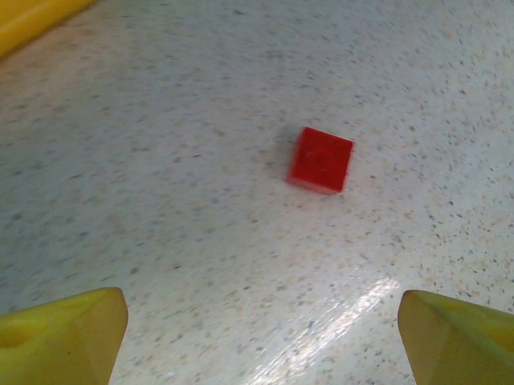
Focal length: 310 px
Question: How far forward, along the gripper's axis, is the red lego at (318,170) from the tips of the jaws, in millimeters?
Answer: Around 100 mm to go.

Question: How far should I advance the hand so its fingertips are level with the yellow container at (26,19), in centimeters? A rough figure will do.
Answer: Around 11 cm forward.

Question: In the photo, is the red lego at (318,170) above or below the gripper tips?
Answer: The red lego at (318,170) appears above the gripper tips in the photo.

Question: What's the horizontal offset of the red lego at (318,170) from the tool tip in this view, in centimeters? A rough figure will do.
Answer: Should be 3 cm to the right.

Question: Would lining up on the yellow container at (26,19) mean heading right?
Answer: No

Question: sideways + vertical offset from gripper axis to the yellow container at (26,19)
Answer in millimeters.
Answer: Shift 121 mm to the left and 79 mm up.

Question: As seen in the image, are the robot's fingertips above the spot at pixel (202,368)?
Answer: Yes.

